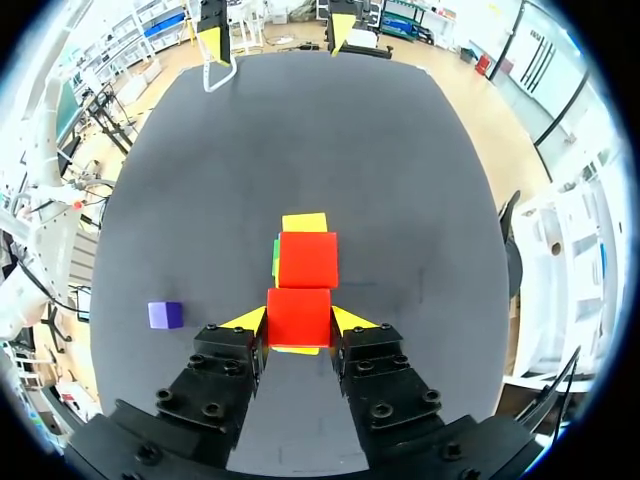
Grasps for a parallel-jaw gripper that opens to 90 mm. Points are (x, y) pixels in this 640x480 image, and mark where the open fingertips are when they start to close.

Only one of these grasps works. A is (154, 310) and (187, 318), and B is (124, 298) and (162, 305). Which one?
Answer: A

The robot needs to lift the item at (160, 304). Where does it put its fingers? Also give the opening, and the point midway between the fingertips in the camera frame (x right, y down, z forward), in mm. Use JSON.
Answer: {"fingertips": [[176, 293], [176, 336]], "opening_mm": 52, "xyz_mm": [-150, 95, 196]}

